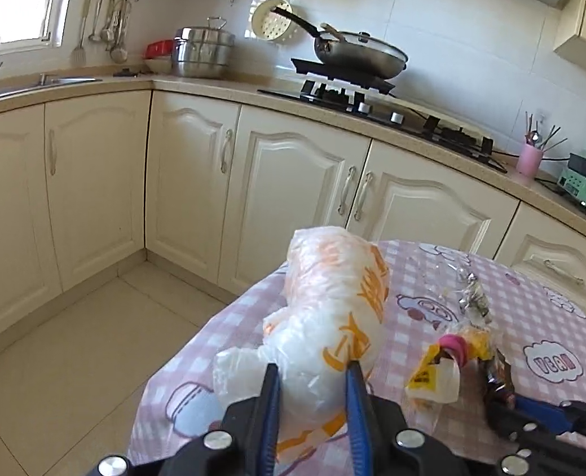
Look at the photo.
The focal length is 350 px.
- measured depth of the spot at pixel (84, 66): 1.284m
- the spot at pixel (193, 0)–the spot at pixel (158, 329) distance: 1.681m
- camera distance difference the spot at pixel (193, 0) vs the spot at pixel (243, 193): 0.437m
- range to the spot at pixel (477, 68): 1.098m
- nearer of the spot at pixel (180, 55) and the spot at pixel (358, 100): The spot at pixel (358, 100)
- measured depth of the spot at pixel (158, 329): 1.128m
